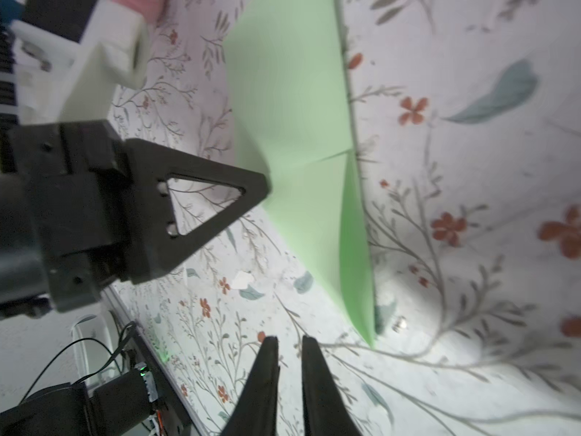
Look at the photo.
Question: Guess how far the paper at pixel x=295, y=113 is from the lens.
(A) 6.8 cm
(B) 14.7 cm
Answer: B

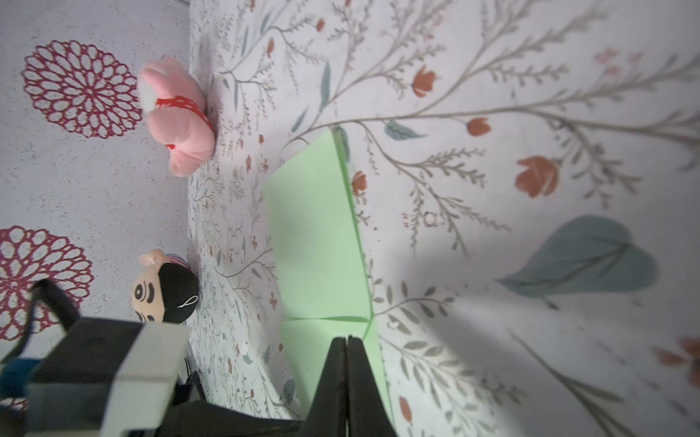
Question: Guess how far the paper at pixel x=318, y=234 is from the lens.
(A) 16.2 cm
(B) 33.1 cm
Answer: A

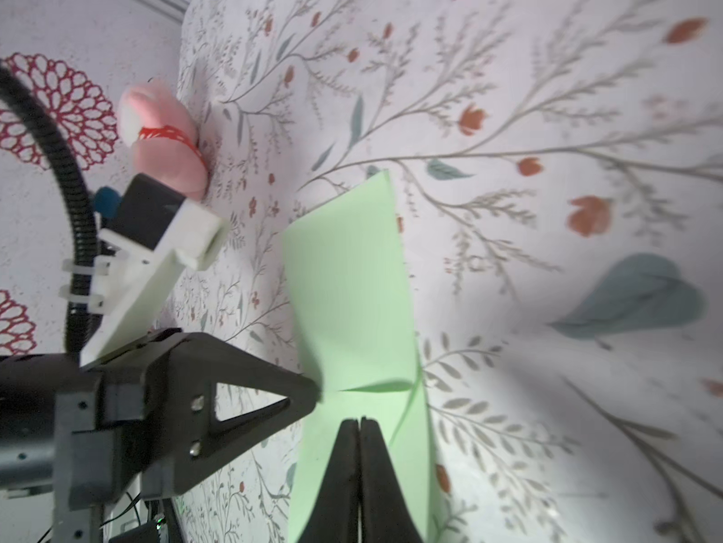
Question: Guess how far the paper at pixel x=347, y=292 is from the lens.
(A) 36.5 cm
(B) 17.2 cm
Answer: B

